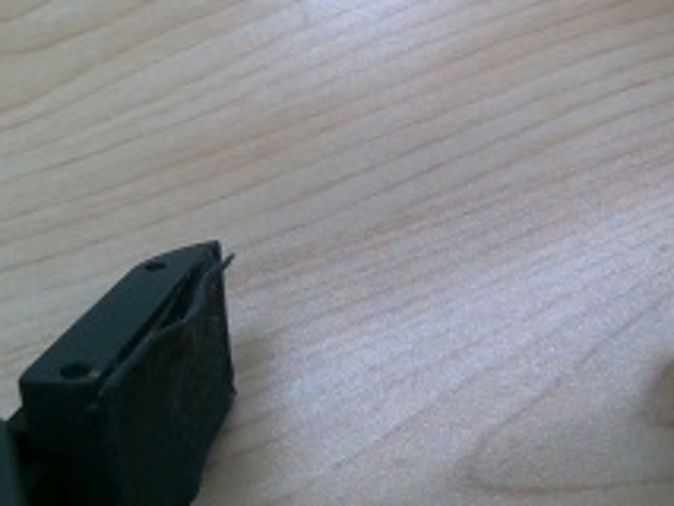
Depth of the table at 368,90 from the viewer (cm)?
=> approx. 13.1 cm
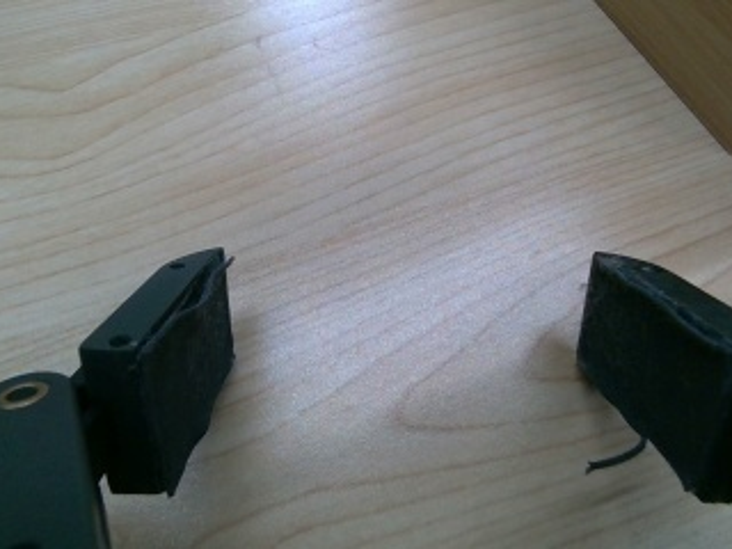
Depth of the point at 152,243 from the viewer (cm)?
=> approx. 11.4 cm
